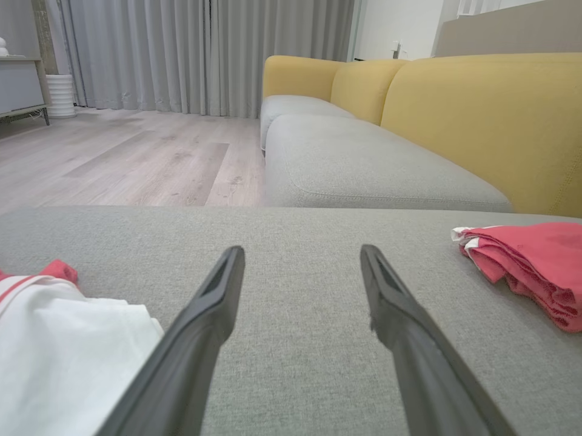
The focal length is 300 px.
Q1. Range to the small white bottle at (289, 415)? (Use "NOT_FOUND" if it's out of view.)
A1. NOT_FOUND

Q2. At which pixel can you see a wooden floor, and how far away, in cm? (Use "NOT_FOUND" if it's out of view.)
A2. (95, 158), 173 centimetres

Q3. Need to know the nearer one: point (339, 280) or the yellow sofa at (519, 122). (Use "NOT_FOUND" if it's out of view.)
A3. Point (339, 280) is nearer.

